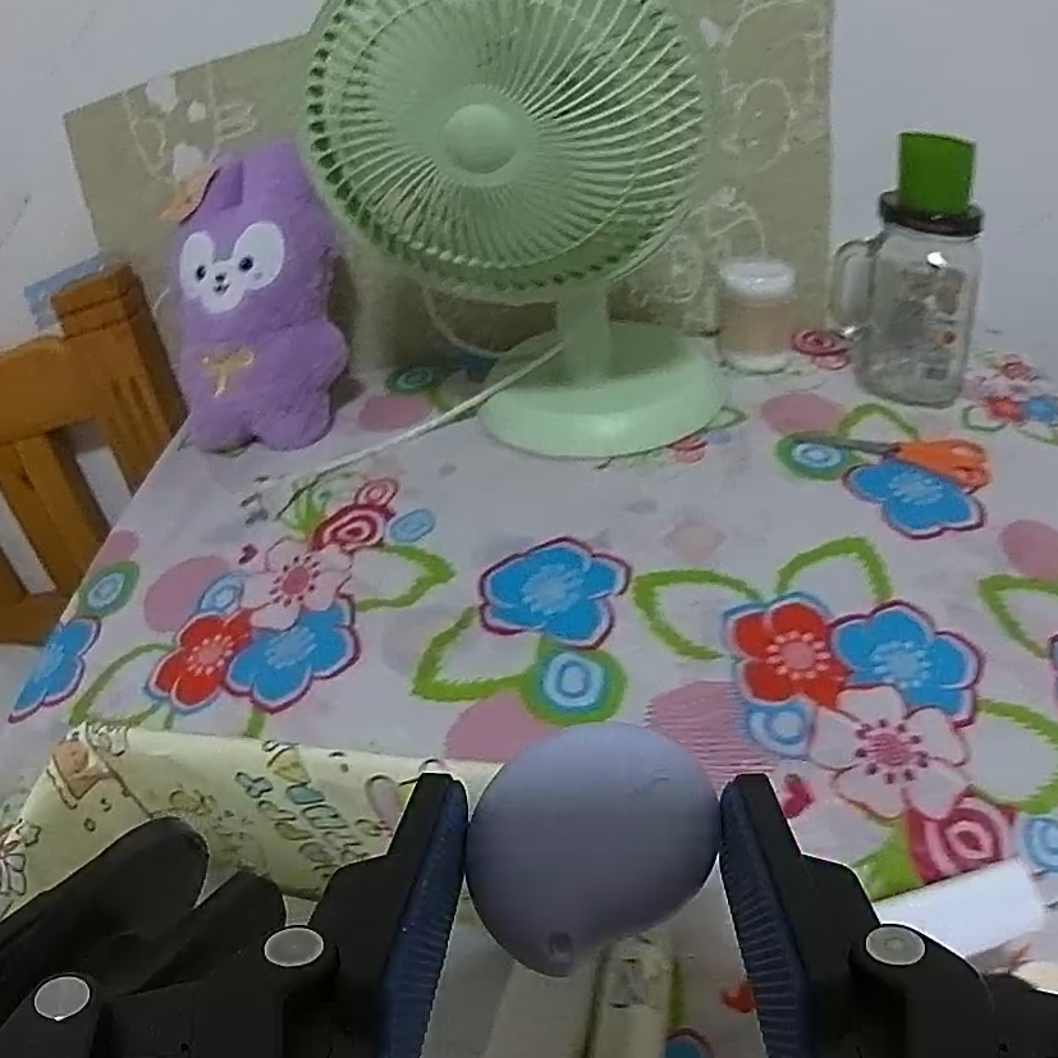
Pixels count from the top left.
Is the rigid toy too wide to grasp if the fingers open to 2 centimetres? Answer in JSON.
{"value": true}
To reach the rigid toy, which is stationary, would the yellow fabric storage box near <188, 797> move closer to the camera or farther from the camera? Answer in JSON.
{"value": "closer"}
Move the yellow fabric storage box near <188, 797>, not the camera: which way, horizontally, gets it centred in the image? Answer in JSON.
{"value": "right"}
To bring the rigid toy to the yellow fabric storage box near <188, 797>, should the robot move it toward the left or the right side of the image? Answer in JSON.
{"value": "left"}
